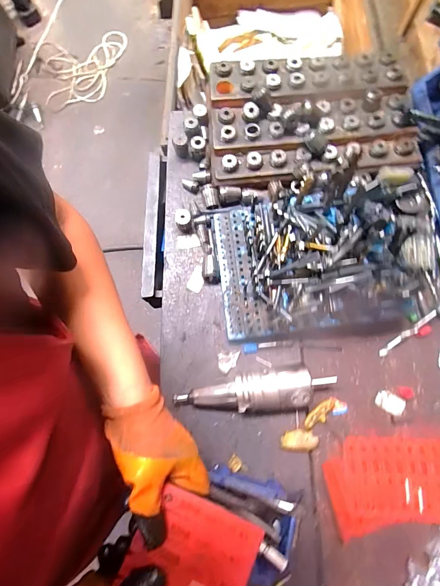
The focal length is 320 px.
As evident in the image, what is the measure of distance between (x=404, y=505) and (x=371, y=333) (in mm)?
244

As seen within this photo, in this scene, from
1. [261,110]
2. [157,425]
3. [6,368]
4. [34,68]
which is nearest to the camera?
[6,368]

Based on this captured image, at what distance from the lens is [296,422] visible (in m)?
0.508

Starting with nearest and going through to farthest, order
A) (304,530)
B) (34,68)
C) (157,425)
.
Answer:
(157,425), (304,530), (34,68)

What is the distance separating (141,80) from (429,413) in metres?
2.037

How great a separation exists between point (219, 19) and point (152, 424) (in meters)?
1.583

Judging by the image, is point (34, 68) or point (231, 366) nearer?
point (231, 366)

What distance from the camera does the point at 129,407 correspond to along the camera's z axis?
313 mm

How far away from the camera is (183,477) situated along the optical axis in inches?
13.14

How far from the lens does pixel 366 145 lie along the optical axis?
0.570m

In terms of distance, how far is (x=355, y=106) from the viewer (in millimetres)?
576

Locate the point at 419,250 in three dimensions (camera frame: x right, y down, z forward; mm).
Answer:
(352, -75, 554)

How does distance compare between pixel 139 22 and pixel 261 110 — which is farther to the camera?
pixel 139 22

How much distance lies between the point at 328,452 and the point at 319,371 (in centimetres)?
11.9

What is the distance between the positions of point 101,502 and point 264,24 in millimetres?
1636

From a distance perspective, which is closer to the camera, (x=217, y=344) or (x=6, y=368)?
(x=6, y=368)

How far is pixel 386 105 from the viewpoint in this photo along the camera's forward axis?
0.585 metres

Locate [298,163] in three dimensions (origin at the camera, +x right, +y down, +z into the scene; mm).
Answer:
(144, -238, 574)

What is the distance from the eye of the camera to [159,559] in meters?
0.312

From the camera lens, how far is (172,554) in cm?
31.6

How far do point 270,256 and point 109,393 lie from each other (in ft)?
1.101

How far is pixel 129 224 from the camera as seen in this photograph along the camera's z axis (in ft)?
5.011

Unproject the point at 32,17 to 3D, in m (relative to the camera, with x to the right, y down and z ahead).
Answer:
(-1.123, -1.646, 1.853)
